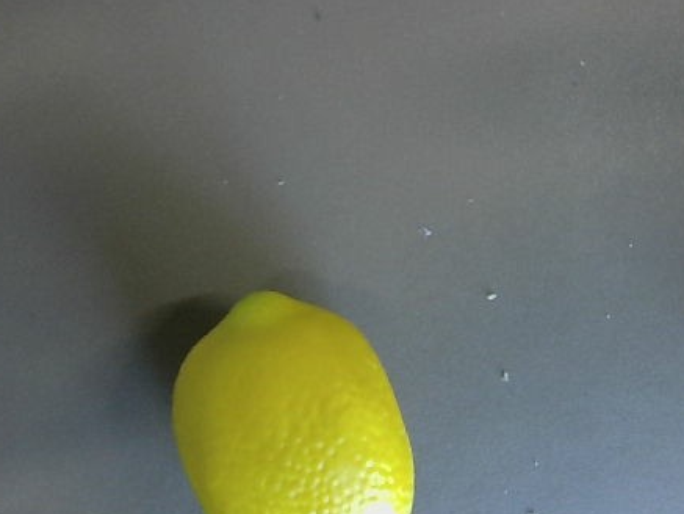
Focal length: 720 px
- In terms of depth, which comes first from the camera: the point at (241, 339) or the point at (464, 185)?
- the point at (241, 339)
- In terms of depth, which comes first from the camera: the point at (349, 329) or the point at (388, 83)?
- the point at (349, 329)
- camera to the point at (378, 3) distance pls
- about 0.236 m
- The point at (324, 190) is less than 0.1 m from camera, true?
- no
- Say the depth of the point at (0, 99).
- about 0.222 m
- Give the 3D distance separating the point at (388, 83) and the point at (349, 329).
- about 0.086 m
